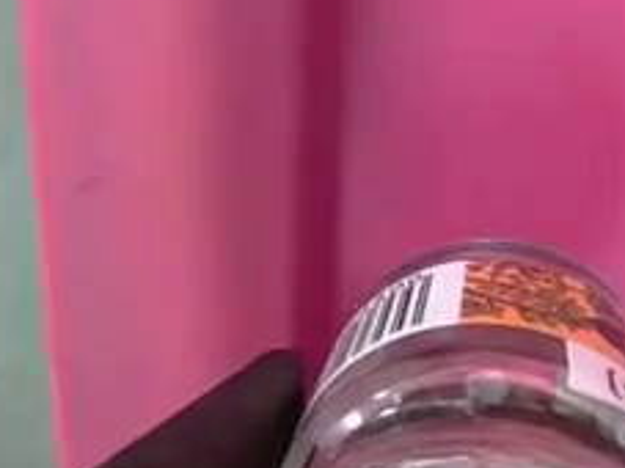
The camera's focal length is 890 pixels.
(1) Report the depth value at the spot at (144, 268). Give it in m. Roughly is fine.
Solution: Roughly 0.13 meters.
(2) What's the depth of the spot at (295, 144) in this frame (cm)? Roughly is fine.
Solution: Somewhere near 14 centimeters.
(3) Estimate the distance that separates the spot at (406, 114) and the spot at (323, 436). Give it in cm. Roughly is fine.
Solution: Looks like 7 centimeters.
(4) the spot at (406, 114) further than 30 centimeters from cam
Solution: no
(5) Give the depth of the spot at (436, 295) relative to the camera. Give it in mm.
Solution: It's 90 millimeters away.
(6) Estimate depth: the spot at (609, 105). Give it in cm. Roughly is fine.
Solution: 12 centimeters, roughly.
